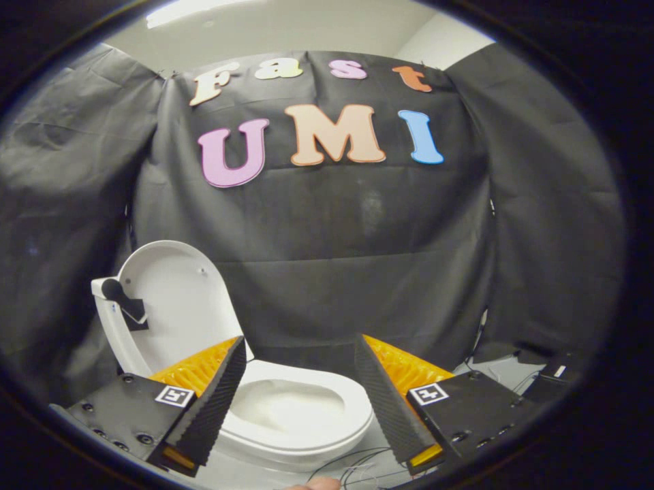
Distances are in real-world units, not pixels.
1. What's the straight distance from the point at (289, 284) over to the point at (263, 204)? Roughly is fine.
0.33 m
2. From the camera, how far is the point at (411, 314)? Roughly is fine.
0.77 m
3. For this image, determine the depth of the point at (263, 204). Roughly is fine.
0.74 m
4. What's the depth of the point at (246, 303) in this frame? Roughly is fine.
0.72 m
